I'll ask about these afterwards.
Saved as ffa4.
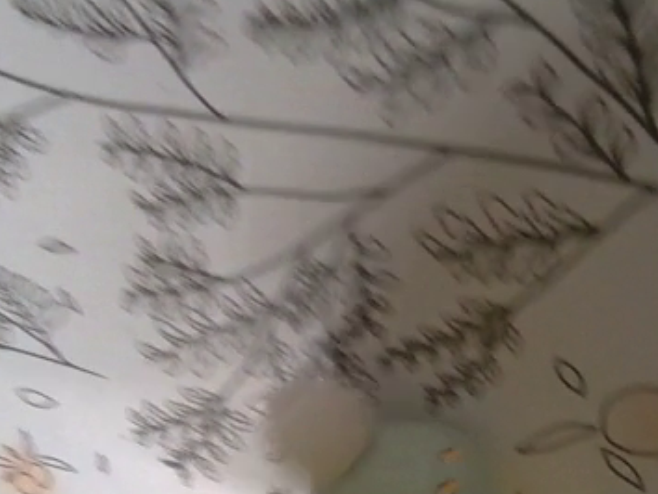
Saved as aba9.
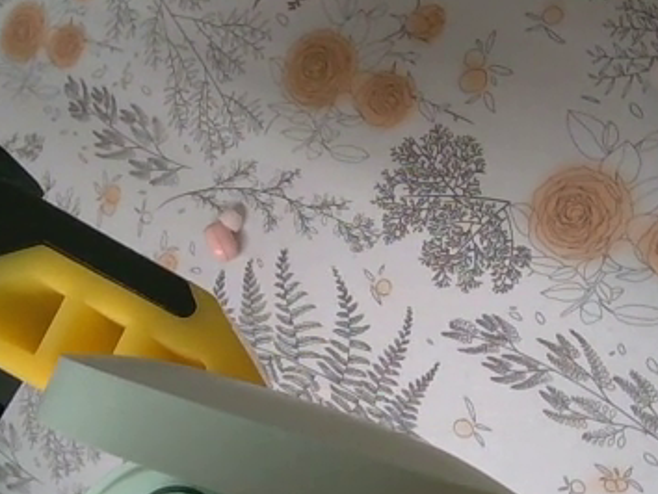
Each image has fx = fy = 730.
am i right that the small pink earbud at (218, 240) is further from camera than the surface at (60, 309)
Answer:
Yes.
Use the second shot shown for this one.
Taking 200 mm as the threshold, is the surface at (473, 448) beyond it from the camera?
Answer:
Yes.
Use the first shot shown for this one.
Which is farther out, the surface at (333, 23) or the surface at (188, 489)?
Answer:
The surface at (188, 489).
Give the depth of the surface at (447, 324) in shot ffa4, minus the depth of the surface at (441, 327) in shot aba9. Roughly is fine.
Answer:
-242 mm.
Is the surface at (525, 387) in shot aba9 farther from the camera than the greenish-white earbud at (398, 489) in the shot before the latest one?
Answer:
Yes.
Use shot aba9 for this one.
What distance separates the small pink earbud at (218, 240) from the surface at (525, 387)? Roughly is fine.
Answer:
~165 mm.
